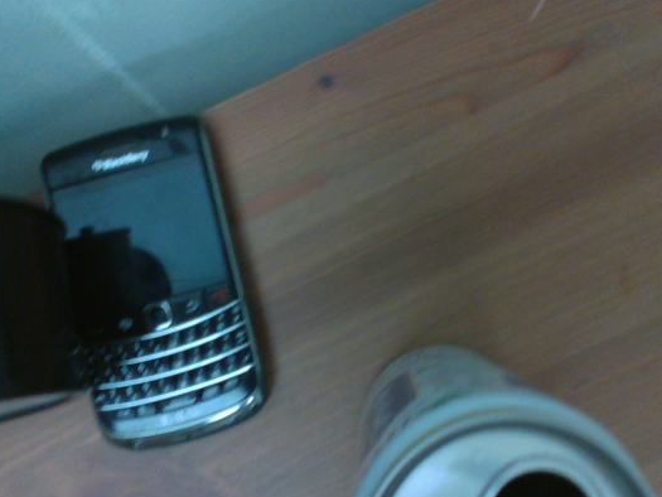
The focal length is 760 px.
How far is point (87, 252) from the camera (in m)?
0.279
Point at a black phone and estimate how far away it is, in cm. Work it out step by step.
Location: (168, 360)
Edge pixels: (117, 131), (185, 438)
Apparent size = sqrt((185 - 117)^2 + (438 - 131)^2) = 314 px
Physical size ≈ 11.6 cm
Depth = focal length * physical size / apparent size = 760 * 11.6 / 314 = 28.1 cm
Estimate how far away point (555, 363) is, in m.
0.285
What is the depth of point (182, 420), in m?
0.277
